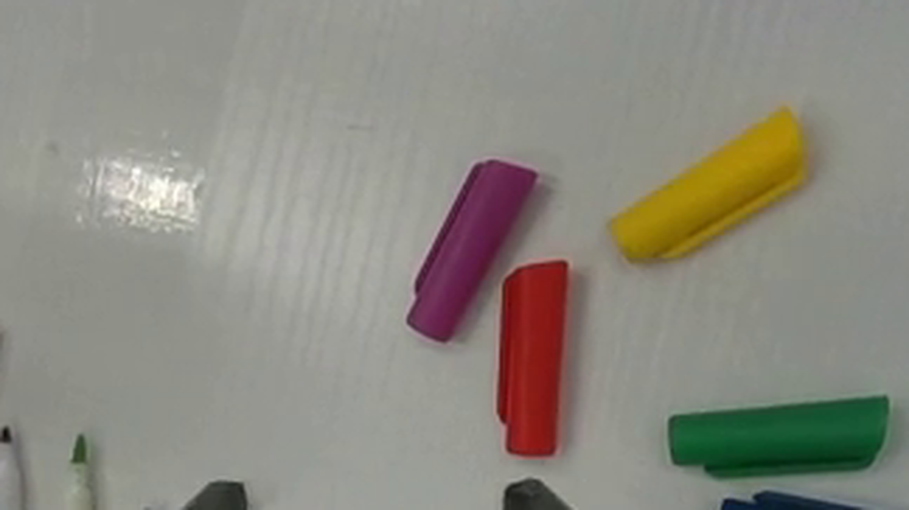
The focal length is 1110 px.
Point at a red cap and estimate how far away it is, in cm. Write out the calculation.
Position in the image: (531, 357)
Endpoints: (523, 458), (538, 262)
Apparent size = √((538 - 523)² + (458 - 262)²) = 197 px
Real size ≈ 4.2 cm
Distance = focal length × real size / apparent size = 1110 × 4.2 / 197 = 23.7 cm
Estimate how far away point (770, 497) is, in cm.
22.4
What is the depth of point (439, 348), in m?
0.249
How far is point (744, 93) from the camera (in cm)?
22.5
